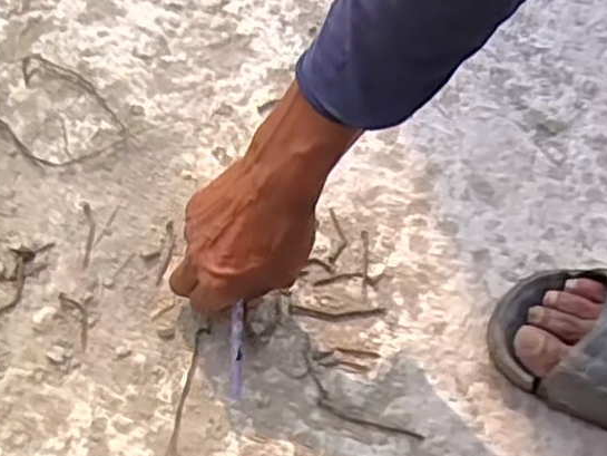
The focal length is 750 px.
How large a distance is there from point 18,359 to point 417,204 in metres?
0.316

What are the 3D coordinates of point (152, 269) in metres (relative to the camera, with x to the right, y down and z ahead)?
(-0.113, 0.031, 0.550)

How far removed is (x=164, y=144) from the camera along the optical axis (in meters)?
0.592

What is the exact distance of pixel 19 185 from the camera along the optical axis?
56.9 centimetres

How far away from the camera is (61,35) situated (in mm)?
620

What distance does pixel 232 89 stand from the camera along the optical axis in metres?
0.618

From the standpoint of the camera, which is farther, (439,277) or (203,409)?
(439,277)

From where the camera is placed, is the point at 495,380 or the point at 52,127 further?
the point at 52,127

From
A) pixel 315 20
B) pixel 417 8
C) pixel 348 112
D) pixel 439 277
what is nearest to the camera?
pixel 417 8

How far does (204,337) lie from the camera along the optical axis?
0.530m

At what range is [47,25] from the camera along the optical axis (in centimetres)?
62.5

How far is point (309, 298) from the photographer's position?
1.790ft

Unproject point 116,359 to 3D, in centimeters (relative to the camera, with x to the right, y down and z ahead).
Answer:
(-13.1, 9.2, 51.9)

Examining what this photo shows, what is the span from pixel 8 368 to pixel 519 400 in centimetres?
35.6

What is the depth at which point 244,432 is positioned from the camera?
0.500m

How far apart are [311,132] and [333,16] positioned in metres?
0.063

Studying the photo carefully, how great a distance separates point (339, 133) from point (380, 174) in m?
0.197

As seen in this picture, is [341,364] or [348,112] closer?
[348,112]

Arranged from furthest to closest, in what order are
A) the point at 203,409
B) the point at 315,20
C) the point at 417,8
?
the point at 315,20
the point at 203,409
the point at 417,8

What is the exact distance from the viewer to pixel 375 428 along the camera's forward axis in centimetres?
50.8

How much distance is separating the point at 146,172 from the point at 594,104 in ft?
1.249

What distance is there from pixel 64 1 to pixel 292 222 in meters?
0.339

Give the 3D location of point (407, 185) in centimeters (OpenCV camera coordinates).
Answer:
(8.2, -3.4, 59.3)
